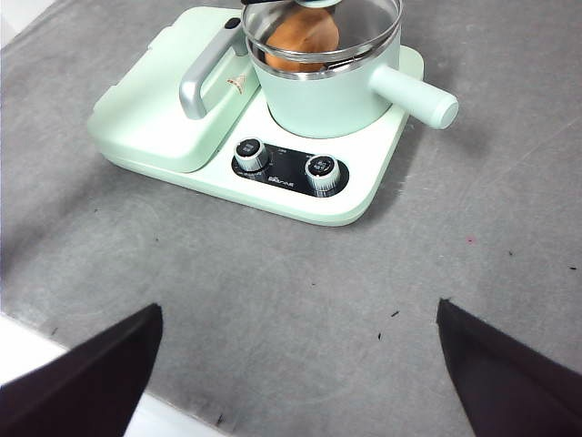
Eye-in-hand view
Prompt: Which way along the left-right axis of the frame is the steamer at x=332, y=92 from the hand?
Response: Right.

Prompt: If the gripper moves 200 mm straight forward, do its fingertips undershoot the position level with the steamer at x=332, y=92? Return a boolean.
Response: True

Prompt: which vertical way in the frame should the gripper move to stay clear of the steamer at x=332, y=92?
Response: Down.

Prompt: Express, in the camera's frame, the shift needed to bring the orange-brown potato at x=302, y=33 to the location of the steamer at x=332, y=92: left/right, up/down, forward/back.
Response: Right 28 mm, then down 65 mm, then back 19 mm.

